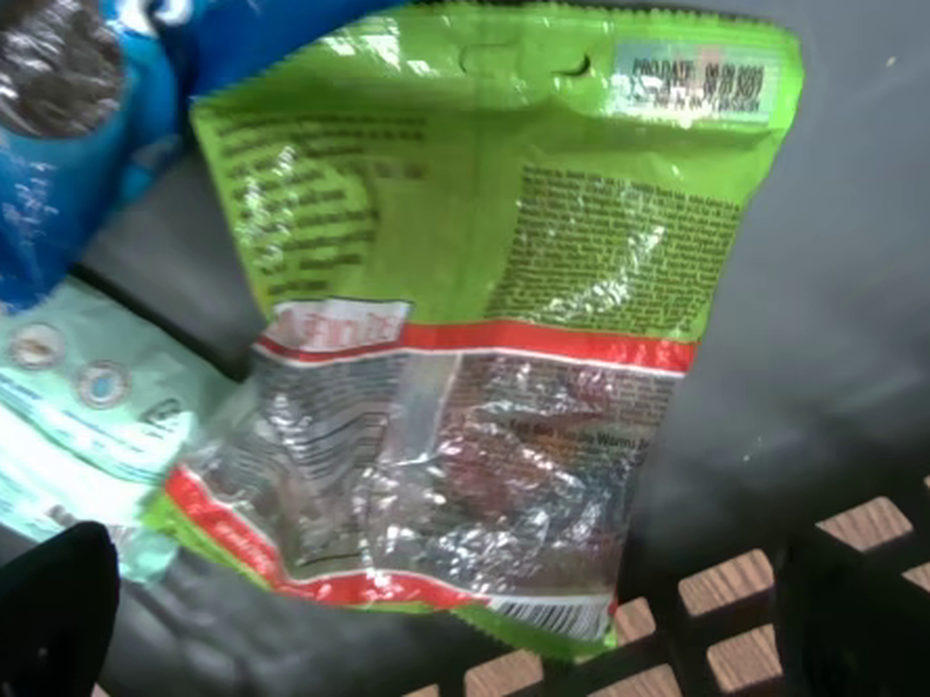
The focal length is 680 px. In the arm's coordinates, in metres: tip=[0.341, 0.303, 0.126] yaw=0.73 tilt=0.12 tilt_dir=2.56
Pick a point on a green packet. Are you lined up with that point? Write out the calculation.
Green packet: at (476, 321)
Going straight down, the gripper lands at: (441, 367)
Gap right in the picture ≈ 0.008 m
Gap up in the picture ≈ 0.012 m
Picture right, in the arm's axes = (cos(yaw), sin(yaw)) = (cos(0.73), sin(0.73)) = (0.745, 0.667)
Picture up, in the arm's axes = (-sin(yaw), cos(yaw)) = (-0.667, 0.745)
Move = gap right × picture right + gap up × picture up = 0.008 × (0.745, 0.667) + 0.012 × (-0.667, 0.745) = (-0.002, 0.014) m
Goal = tip + move = (0.341, 0.303) + (-0.002, 0.014) = (0.339, 0.317) m
Distance to move = √((-0.002)² + 0.014²) = 0.014 m
Lined up (within 0.02 m)? 0.014 < 0.02, so yes
